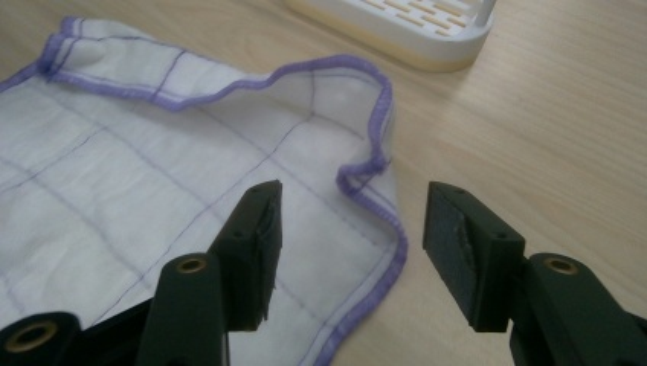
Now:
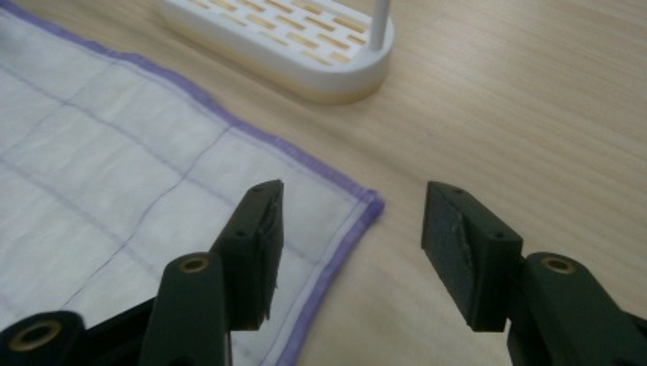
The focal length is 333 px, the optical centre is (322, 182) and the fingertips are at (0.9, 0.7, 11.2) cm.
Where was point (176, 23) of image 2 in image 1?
[297, 2]
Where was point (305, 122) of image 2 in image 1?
[415, 84]
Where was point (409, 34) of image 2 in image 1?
[494, 22]
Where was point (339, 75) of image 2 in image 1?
[451, 43]
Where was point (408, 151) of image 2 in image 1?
[504, 111]
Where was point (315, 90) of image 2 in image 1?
[425, 58]
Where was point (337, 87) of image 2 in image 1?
[446, 55]
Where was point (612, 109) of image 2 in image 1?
out of view
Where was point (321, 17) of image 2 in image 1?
[422, 3]
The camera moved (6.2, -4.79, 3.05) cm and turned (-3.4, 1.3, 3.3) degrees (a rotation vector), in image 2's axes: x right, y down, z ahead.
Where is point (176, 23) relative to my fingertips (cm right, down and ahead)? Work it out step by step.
Same point in image 1: (297, 2)
Lens distortion: small
With the camera's turn undone = (297, 2) rotated by (3.4, -1.3, -3.3) degrees = (277, -23)
Disparity in x = 277 - 176 = 101 px
Pixels from centre = 277 - 322 = -45 px
Depth = (focal length * move right - pixels from centre * move ahead) / disparity = (333 * 6.2 - (-45) * 3.05) / 101 = (2064.6 - (-137.25)) / 101 = 2201.85 / 101 = 21.8 cm
Right of the camera ~ -9.7 cm
Down from the camera ~ -10.5 cm
Offset = (right, down, depth) - fingertips = (-9.7, -10.5, 21.8) - (0.9, 0.7, 11.2) = (-10.6, -11.2, 10.6) cm
Between the fingers? no
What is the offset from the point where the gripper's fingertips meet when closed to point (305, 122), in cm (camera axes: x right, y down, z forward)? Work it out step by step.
Same point in image 1: (415, 84)
Lens distortion: small
With the camera's turn undone = (415, 84) rotated by (3.4, -1.3, -3.3) degrees = (402, 58)
Disparity in x = 402 - 305 = 97 px
Pixels from centre = 402 - 322 = 80 px
Depth = (focal length * move right - pixels from centre * move ahead) / disparity = (333 * 6.2 - 80 * 3.05) / 97 = (2064.6 - 244) / 97 = 1820.6 / 97 = 18.8 cm
Right of the camera = (x - centre x) * depth / focal length = (305 - 322) * 18.8 / 333 = -1.0 cm
Down from the camera = (y - centre y) * depth / focal length = (122 - 182) * 18.8 / 333 = -3.4 cm
Offset = (right, down, depth) - fingertips = (-1.0, -3.4, 18.8) - (0.9, 0.7, 11.2) = (-1.9, -4.1, 7.6) cm
Between the fingers? no
